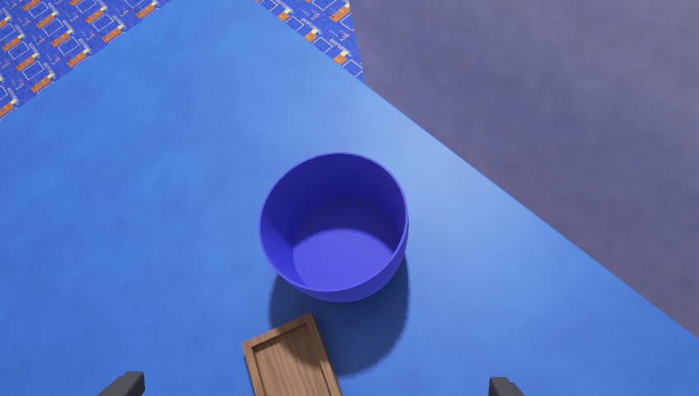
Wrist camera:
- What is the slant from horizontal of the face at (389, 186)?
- 86 degrees.
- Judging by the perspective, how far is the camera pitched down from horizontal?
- 62 degrees.
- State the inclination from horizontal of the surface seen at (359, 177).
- 82 degrees.
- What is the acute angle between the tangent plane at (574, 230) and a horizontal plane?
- 90 degrees.
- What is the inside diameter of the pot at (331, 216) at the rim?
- 128 mm.
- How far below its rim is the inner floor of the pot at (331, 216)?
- 71 mm.
